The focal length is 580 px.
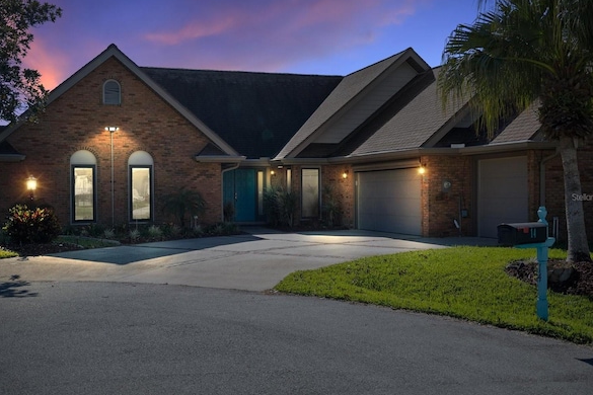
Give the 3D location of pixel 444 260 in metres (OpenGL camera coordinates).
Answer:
(3.16, -1.35, -12.43)

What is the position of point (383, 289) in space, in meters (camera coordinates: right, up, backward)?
(1.56, -1.64, -10.38)

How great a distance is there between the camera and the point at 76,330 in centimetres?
719

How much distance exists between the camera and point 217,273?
38.8 ft

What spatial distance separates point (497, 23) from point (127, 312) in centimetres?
850

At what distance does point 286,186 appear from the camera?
2395cm

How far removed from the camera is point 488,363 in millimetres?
6016

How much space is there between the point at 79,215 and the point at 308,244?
8.41 metres

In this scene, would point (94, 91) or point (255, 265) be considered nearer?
point (255, 265)

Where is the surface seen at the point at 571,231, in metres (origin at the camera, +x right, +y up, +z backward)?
(5.12, -0.63, -10.89)

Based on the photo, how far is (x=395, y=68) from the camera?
24.0 meters

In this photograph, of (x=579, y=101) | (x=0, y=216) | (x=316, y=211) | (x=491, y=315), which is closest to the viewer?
(x=491, y=315)

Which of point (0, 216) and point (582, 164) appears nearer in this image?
point (582, 164)

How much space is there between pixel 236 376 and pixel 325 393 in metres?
0.93

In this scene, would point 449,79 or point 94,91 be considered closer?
point 449,79

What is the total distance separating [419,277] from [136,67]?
44.2 feet

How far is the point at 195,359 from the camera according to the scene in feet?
19.7

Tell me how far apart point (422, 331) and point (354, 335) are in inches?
36.3

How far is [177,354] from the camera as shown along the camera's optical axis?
6.16 metres

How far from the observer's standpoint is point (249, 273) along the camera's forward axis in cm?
1182

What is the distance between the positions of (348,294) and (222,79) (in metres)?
20.3

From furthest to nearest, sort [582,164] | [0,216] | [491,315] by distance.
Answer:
1. [0,216]
2. [582,164]
3. [491,315]

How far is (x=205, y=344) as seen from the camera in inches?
258
